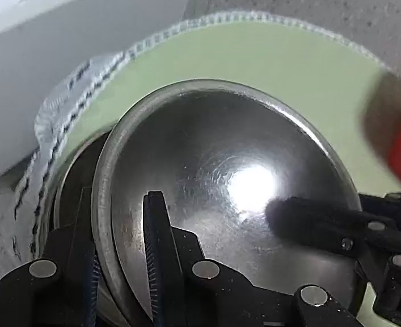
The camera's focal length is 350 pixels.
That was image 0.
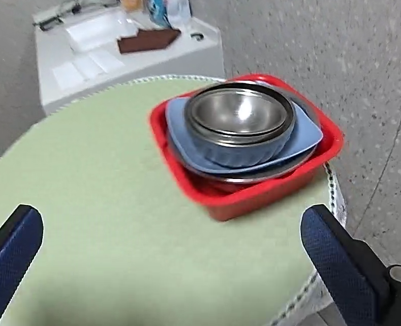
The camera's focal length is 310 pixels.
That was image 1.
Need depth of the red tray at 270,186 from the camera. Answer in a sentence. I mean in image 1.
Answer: It's roughly 33.1 cm from the lens.
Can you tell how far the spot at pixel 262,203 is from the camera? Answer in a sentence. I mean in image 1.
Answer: I'd estimate 39.3 cm.
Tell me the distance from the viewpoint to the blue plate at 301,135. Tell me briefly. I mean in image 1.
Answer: About 36.6 cm from the camera.
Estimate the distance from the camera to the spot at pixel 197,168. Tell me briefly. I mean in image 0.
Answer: Maybe 16.6 cm.
